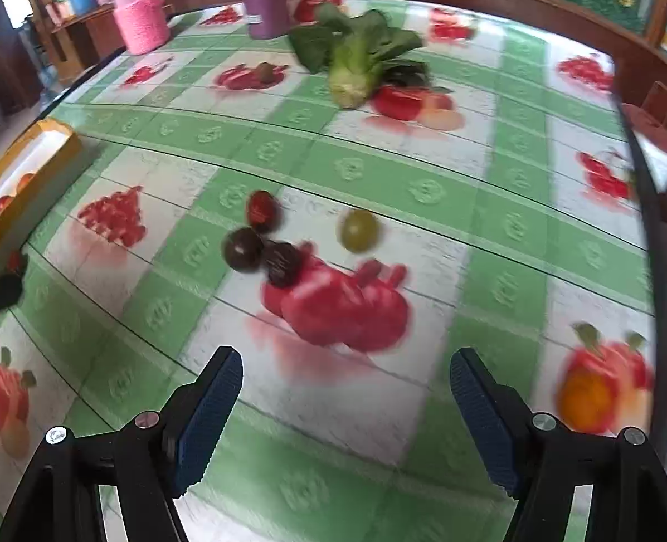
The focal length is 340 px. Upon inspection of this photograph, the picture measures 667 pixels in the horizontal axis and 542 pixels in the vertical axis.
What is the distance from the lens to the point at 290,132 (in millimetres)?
268

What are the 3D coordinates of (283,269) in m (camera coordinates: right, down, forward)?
(-0.028, -0.001, 0.188)

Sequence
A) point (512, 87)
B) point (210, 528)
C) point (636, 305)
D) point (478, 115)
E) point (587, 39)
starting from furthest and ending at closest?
point (587, 39) > point (512, 87) > point (478, 115) > point (636, 305) > point (210, 528)

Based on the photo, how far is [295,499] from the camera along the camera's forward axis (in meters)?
0.141

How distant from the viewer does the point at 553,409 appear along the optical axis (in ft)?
0.494

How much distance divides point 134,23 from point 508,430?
2.080 ft

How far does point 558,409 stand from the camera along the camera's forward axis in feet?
0.492

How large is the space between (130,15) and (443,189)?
0.538 meters

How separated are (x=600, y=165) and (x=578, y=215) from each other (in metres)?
0.087

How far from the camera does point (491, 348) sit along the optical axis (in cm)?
17.2

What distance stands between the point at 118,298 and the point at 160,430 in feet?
0.554

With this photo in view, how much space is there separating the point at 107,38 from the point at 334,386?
73.19 inches

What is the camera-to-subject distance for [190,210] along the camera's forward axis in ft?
0.764

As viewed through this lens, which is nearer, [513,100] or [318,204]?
[318,204]

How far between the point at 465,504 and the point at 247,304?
0.536 feet

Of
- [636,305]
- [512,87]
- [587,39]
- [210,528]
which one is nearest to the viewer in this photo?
[210,528]

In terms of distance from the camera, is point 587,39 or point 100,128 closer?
point 100,128

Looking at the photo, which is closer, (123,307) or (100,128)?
(123,307)

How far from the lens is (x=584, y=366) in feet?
0.523

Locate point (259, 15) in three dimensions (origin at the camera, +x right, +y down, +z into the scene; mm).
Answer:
(-100, -334, 352)

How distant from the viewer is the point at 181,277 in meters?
0.207

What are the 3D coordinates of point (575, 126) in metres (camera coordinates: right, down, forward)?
(0.247, -0.146, 0.263)

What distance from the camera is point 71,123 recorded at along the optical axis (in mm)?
337
